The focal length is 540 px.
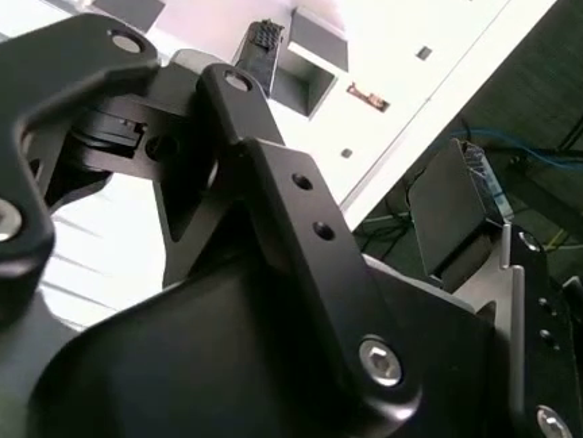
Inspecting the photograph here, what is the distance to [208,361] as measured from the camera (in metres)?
0.07

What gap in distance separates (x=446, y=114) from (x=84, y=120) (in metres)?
0.26

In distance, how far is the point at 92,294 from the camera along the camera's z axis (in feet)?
1.51

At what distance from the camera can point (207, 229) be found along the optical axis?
103mm

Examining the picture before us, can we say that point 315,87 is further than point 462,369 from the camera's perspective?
Yes

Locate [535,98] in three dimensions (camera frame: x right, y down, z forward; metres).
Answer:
(0.537, -0.266, 1.156)

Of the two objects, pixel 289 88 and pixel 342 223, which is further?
pixel 289 88

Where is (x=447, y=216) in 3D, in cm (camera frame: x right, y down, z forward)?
(4.0, 0.0, 13.6)

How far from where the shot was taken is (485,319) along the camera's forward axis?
10.1 cm

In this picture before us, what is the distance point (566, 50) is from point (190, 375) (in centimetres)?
122.7

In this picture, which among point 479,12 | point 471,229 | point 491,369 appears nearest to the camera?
point 491,369

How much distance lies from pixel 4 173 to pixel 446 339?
71 mm

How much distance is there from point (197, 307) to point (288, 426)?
0.02 m

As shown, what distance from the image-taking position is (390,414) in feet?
0.22

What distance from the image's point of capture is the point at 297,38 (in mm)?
268

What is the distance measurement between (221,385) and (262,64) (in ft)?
0.32

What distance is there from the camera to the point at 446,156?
0.15 meters

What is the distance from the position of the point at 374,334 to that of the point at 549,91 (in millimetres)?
1238

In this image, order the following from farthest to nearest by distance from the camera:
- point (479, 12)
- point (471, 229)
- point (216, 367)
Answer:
1. point (479, 12)
2. point (471, 229)
3. point (216, 367)

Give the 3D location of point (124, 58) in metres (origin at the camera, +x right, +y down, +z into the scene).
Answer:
(-0.031, -0.030, 0.102)

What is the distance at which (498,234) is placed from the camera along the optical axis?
12.4 centimetres

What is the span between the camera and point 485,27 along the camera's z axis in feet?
0.96

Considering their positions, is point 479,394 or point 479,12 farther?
point 479,12
